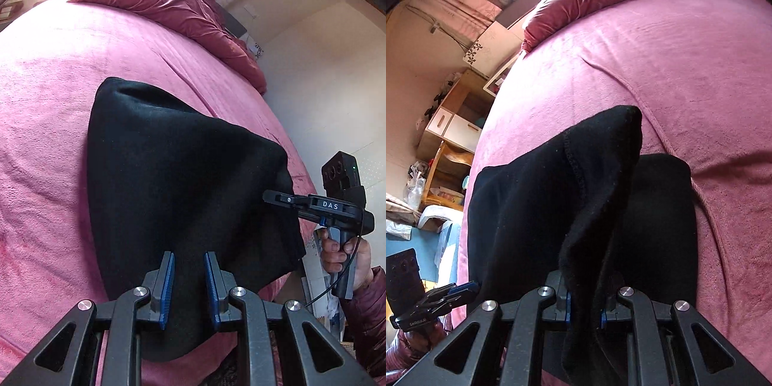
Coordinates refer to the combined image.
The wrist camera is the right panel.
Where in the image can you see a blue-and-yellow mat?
(422, 249)

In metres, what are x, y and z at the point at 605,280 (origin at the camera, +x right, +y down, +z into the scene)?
(0.013, 0.044, 0.084)

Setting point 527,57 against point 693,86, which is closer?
point 693,86

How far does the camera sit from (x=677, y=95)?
0.544 ft

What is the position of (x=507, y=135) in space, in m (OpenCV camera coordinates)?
(-0.165, -0.136, 0.386)

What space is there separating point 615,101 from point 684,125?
0.100m

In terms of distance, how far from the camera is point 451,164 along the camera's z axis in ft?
4.478

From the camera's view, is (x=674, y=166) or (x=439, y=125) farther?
(x=439, y=125)

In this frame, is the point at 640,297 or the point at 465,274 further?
the point at 465,274

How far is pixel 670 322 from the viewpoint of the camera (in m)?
0.056

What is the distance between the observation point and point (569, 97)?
28.5 centimetres

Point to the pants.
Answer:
(585, 208)

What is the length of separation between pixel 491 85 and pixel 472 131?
50.3 centimetres

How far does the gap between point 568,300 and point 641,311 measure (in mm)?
34

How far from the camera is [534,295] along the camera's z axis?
0.240 ft

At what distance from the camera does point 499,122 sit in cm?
46.6

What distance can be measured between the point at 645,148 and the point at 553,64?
42.7cm

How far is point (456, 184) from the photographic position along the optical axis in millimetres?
1509

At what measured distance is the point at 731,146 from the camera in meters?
0.119
